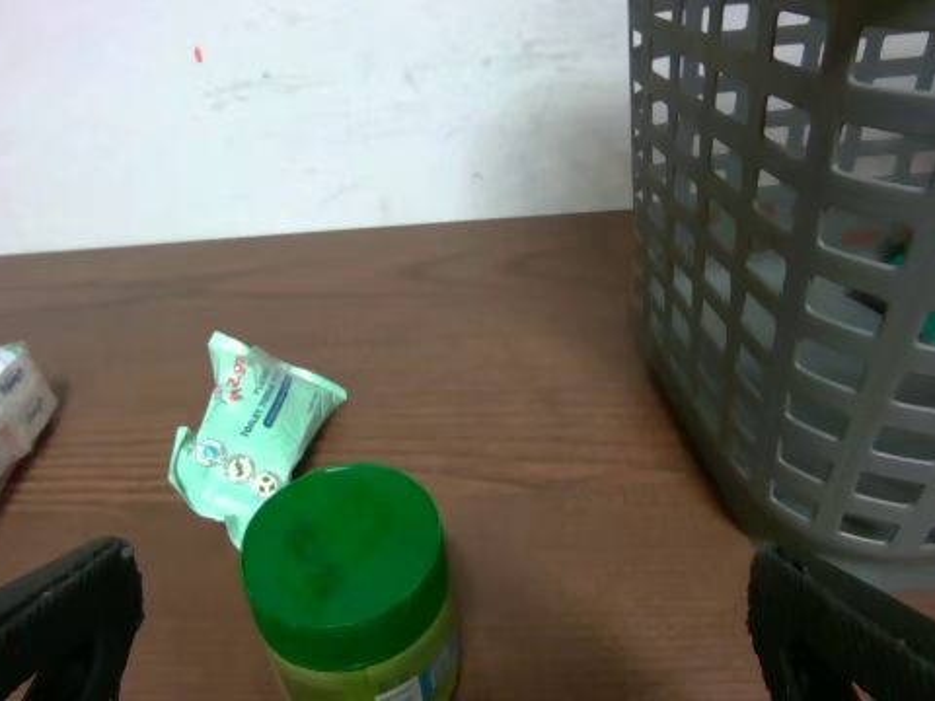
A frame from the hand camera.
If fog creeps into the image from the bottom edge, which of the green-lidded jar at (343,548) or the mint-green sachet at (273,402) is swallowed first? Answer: The green-lidded jar
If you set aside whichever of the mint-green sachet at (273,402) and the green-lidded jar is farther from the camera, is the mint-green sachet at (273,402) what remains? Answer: No
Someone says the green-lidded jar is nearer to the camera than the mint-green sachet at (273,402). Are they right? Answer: Yes
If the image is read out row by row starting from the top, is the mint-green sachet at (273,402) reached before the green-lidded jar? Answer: Yes
